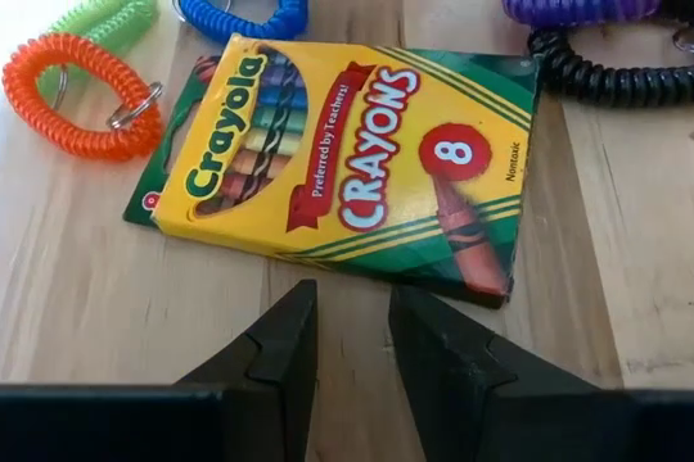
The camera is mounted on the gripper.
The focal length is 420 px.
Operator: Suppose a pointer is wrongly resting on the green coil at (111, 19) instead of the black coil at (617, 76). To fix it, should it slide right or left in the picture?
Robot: Right
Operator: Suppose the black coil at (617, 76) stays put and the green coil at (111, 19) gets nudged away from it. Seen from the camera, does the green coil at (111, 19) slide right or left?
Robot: Left
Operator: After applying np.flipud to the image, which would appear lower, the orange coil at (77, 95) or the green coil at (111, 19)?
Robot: The green coil
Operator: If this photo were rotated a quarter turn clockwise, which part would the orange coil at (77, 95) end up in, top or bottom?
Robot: Top
